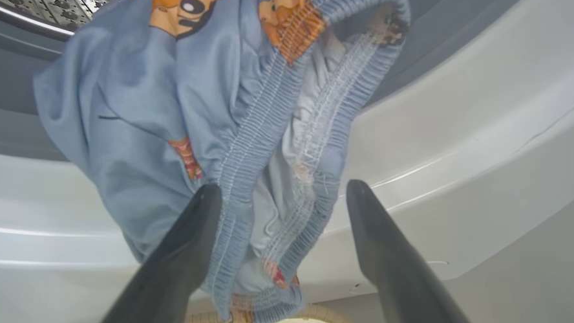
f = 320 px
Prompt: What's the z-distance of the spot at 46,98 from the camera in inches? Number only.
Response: 4.6

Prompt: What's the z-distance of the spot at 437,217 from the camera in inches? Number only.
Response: 7.8

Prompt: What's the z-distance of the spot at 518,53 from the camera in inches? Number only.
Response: 4.5

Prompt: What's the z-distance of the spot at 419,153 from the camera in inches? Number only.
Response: 6.3

